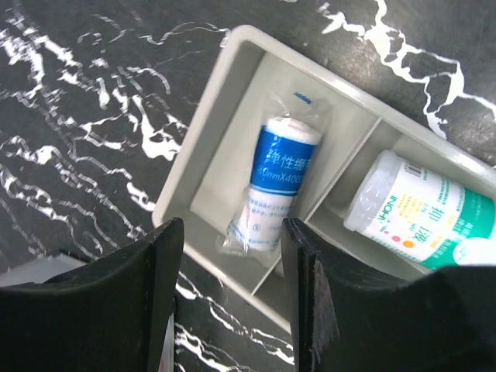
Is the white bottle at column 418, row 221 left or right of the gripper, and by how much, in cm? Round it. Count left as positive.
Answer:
-8
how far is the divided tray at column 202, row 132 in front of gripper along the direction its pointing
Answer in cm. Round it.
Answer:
6
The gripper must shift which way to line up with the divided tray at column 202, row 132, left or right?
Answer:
left
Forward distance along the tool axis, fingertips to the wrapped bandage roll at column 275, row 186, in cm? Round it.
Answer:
3
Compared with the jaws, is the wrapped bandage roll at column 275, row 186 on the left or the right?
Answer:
right
